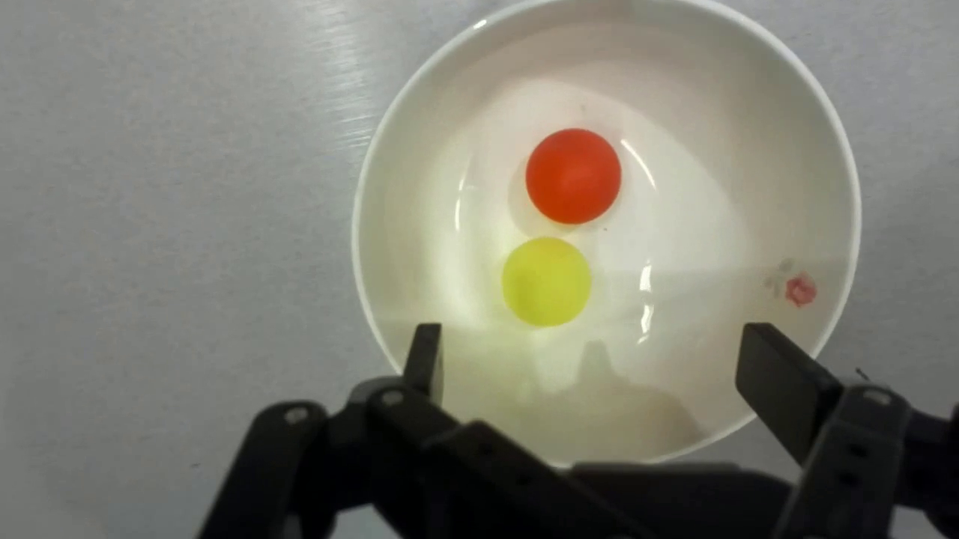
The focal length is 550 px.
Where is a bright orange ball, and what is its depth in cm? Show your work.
Pixel: (574, 173)
Opposite edges: (526, 176), (620, 176)
Apparent size = 620 - 526 = 94 px
Real size ≈ 3.9 cm
Distance = focal length × real size / apparent size = 550 × 3.9 / 94 = 22.8 cm
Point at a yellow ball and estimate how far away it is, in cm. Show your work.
Pixel: (548, 279)
Opposite edges: (546, 237), (546, 326)
Apparent size = 326 - 237 = 89 px
Real size ≈ 4.0 cm
Distance = focal length × real size / apparent size = 550 × 4.0 / 89 = 24.7 cm
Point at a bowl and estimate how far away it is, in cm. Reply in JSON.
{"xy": [721, 245], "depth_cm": 24.6}
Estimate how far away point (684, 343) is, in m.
0.25
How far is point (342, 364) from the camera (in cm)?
30.0
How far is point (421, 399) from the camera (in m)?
0.12
